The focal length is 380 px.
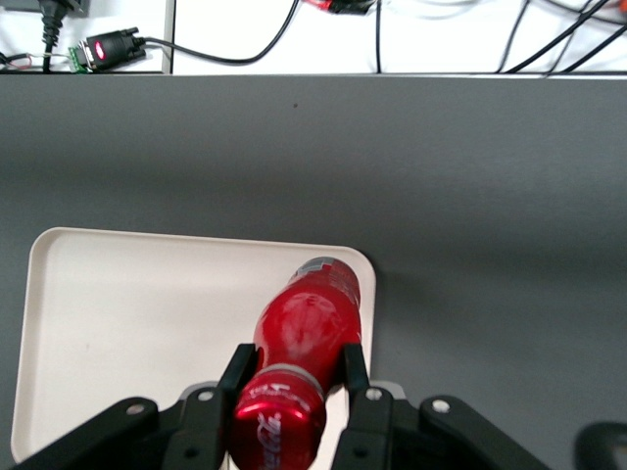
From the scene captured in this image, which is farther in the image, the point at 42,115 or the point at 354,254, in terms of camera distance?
the point at 42,115

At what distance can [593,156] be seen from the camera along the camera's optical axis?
37.3 centimetres

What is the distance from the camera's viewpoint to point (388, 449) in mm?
78

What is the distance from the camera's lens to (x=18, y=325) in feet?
1.365

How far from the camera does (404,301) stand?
383 millimetres

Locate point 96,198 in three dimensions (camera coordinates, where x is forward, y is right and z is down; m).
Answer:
(0.413, -0.244, -0.041)

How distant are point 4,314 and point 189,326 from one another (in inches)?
8.44

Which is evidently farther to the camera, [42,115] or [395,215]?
[42,115]

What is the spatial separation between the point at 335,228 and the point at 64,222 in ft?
0.989

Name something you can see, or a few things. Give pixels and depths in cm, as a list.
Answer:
- tray (137, 314): 40.5 cm
- bottle (306, 339): 14.0 cm

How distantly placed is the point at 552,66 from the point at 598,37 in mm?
52

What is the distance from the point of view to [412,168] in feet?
1.269

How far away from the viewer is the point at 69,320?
1.348 feet

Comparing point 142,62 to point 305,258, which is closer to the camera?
point 305,258

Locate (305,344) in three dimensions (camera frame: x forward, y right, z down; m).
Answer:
(0.138, -0.005, 0.040)

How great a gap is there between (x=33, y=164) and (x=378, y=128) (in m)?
0.385

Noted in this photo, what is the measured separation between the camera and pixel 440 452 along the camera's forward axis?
9.3 cm

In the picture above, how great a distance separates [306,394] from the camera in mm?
109
